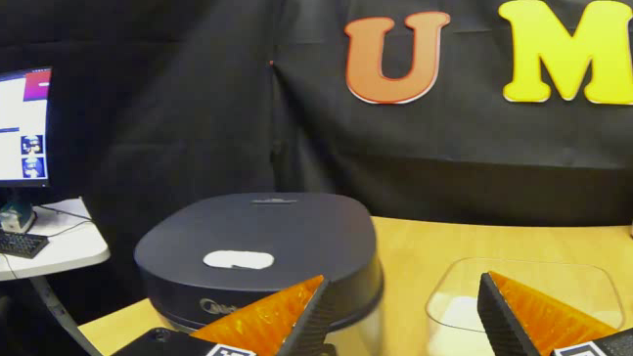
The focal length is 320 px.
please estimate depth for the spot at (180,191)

Estimated at 90.6 cm.

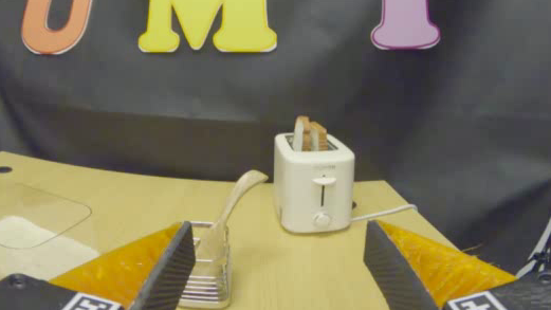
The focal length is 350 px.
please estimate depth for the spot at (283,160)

Estimated at 57.7 cm.

